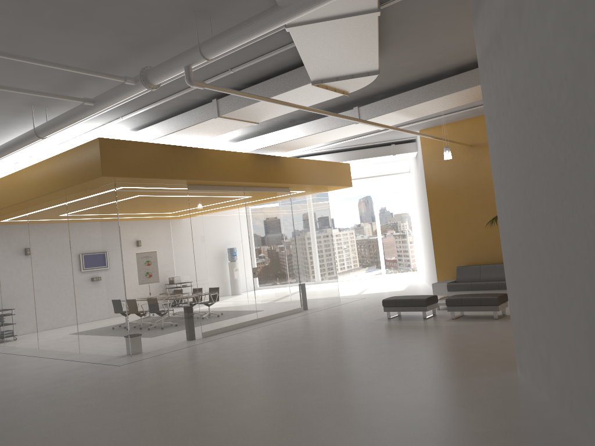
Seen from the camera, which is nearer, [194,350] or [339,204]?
[194,350]

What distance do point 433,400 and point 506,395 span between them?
0.72 m

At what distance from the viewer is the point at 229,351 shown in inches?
359

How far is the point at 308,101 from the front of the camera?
868cm

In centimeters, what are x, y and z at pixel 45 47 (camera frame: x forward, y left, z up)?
(640, 314, 218)

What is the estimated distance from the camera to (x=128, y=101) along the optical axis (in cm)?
886

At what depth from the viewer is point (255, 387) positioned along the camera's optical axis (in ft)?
21.2

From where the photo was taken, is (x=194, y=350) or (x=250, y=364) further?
(x=194, y=350)

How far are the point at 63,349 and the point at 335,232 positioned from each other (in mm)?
13356

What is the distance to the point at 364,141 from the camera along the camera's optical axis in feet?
48.5

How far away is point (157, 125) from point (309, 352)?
17.3ft

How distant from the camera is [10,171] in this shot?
13.6 meters

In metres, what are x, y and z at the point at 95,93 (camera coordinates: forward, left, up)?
(8.26, 3.24, 2.08)

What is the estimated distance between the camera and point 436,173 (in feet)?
45.3

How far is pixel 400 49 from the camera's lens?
7.82m

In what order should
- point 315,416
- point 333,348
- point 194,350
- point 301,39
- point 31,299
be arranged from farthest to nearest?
point 31,299 > point 194,350 > point 333,348 > point 301,39 > point 315,416

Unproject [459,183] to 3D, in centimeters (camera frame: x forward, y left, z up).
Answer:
(1343, -422, 102)

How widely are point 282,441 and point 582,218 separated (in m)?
3.04

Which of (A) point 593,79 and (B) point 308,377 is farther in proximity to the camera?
(B) point 308,377

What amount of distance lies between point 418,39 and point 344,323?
582 centimetres

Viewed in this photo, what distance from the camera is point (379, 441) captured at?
170 inches

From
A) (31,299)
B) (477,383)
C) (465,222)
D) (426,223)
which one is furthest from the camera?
(426,223)

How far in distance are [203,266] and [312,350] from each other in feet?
12.4
